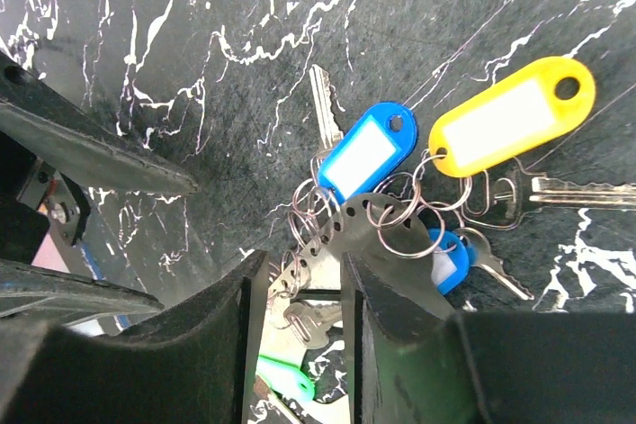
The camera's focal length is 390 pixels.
Query: How far away from the viewer does the yellow-tagged key @ (516,115) sit? Report lengths in centimetres. Reply in plain English.
Result: Close to 11.2cm.
Query: In the real world, how wide is the yellow-tagged key @ (516,115)? Report lengths in centimetres. Reply in plain English.
Result: Around 2.1cm across.
Query: What's the z-distance of the silver key @ (488,262) from the camera? Report lengths in centimetres. Reply in plain English.
Result: I'd say 13.2cm.
Query: In this image, is the small blue-headed key @ (379,142) narrower than 5.4cm? Yes or no?
Result: yes
Query: What's the distance to the small blue-headed key @ (379,142) from the camera position? Report lengths in centimetres. Reply in plain English.
Result: It's about 14.1cm away.
Query: How long is it, the small blue-headed key @ (379,142)? Report lengths in centimetres. Reply in plain English.
Result: About 4.3cm, I think.
